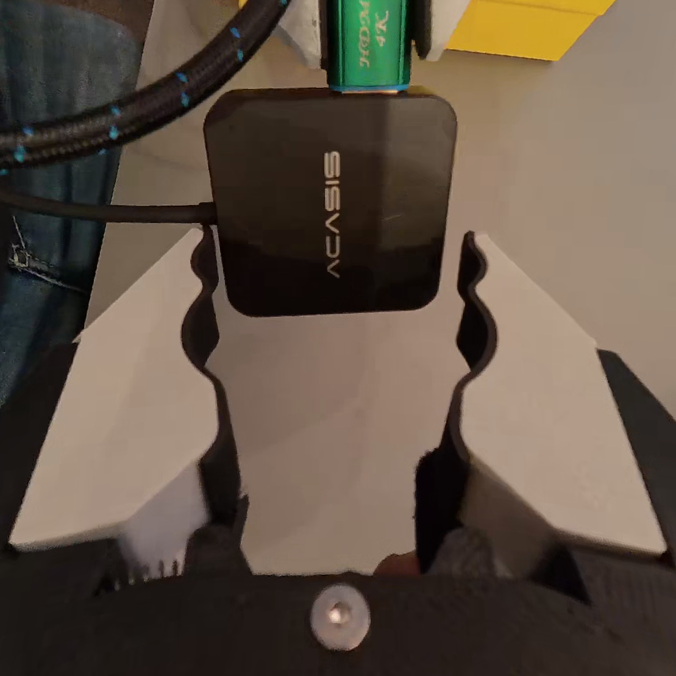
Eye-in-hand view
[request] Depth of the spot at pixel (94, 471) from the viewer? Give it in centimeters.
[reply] Approximately 7.0 centimeters
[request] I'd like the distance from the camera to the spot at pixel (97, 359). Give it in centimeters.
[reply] Approximately 8.7 centimeters
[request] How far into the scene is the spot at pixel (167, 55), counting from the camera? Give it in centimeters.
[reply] Approximately 32.0 centimeters
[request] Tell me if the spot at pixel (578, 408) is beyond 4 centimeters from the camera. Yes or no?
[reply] Yes
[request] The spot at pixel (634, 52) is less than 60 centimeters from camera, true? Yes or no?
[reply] Yes
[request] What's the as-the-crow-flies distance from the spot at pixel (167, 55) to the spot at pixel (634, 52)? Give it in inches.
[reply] Approximately 16.0 inches
